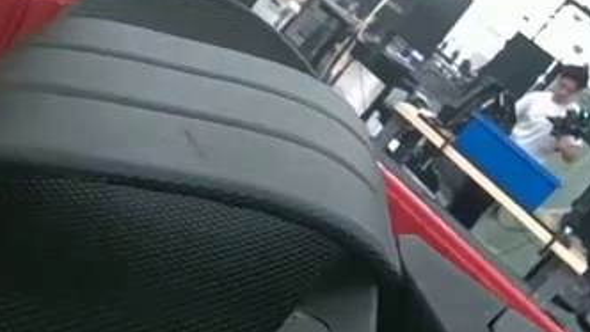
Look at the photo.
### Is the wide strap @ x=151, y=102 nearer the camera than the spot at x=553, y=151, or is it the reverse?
the wide strap @ x=151, y=102

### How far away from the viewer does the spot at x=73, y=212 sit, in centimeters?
8.6 centimeters

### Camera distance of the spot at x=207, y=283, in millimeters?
88 millimeters

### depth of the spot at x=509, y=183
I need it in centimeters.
301.1 centimeters

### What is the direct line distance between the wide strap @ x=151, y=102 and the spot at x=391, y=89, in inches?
136.2 inches

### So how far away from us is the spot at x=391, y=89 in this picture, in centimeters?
346.0 centimeters

